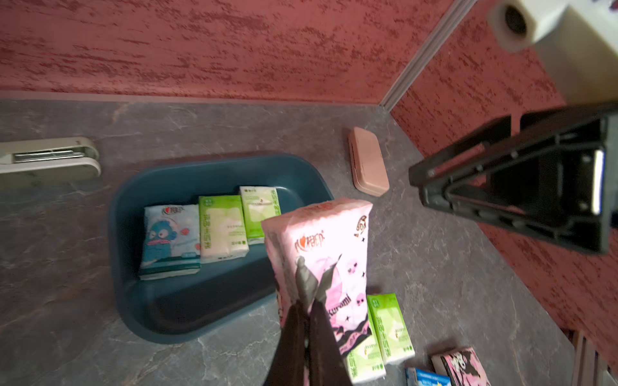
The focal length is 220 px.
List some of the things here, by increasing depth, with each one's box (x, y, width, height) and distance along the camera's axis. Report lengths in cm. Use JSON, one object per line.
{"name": "blue tissue pack", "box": [139, 205, 62, 75], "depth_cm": 22.4}
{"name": "dark blue tray", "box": [108, 155, 225, 189], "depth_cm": 22.5}
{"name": "green tissue pack", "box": [345, 313, 41, 71], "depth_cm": 24.8}
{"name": "green tissue pack", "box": [199, 195, 50, 69], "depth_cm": 25.4}
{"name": "green tissue pack", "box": [367, 294, 48, 70], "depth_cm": 27.8}
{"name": "green tissue pack", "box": [239, 186, 42, 59], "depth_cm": 29.8}
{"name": "pink case", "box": [349, 127, 40, 70], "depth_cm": 43.7}

